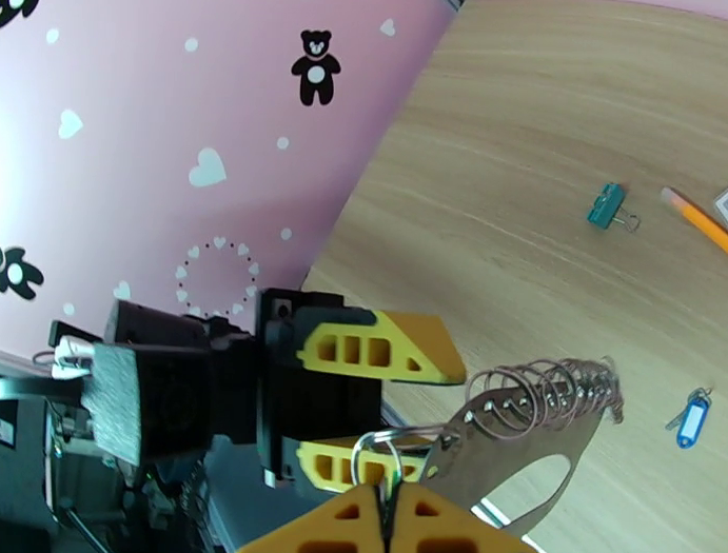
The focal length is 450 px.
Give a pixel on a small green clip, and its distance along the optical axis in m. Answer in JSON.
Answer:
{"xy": [606, 209], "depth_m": 0.433}

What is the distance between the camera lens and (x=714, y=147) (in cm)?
35.2

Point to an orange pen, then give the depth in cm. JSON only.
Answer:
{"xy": [707, 228], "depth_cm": 33.8}

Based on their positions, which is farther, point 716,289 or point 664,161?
point 664,161

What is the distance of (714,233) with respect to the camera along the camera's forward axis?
32.9cm

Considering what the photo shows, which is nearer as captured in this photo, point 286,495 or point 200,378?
point 200,378

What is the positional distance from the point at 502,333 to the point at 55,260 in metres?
0.720

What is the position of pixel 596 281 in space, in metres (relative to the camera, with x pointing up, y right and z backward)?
(-0.005, 0.250, -0.431)

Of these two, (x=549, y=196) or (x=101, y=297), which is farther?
(x=101, y=297)

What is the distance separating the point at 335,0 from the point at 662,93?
597 mm

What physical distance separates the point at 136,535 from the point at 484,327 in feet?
9.811

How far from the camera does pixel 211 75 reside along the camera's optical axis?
2.183 feet

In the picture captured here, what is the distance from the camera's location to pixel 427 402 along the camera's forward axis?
0.542 m

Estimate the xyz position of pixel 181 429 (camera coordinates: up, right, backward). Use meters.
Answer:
(-0.056, -0.068, -0.146)

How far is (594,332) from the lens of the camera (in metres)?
0.414

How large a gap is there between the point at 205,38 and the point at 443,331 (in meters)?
0.698

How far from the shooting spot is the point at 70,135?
0.571m

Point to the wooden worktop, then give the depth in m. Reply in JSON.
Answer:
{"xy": [536, 112], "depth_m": 0.557}

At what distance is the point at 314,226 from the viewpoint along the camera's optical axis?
877mm

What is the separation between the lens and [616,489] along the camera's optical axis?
33.9cm
